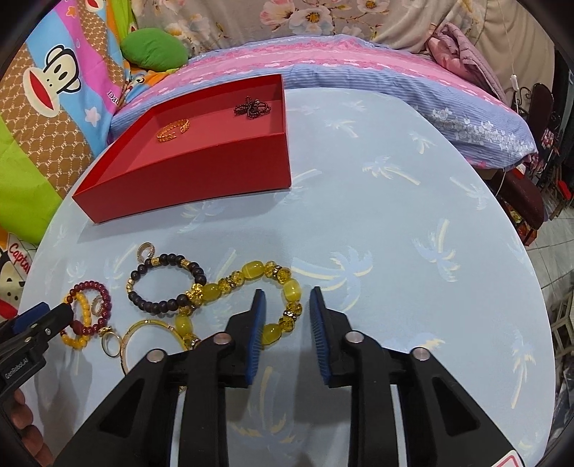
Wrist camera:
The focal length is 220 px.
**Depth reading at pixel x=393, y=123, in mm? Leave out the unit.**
241

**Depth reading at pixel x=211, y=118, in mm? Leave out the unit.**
301

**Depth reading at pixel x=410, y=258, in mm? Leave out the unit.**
133

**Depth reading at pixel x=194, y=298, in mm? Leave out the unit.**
124

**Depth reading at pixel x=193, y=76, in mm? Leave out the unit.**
458

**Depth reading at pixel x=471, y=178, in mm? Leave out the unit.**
175

